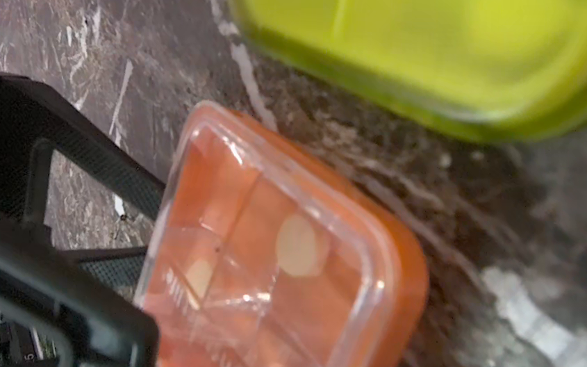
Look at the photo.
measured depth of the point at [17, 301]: 73mm
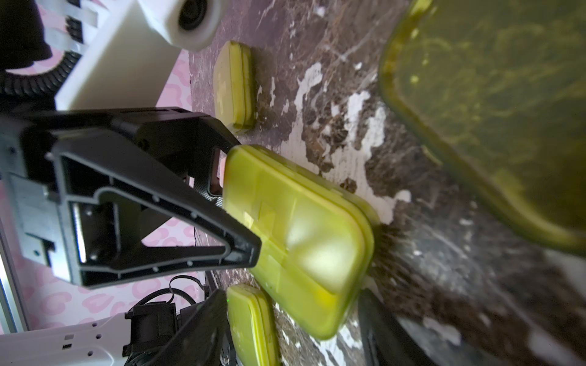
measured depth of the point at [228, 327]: 334mm
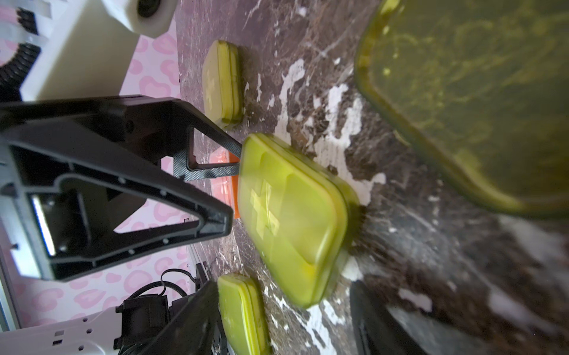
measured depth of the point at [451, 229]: 64mm
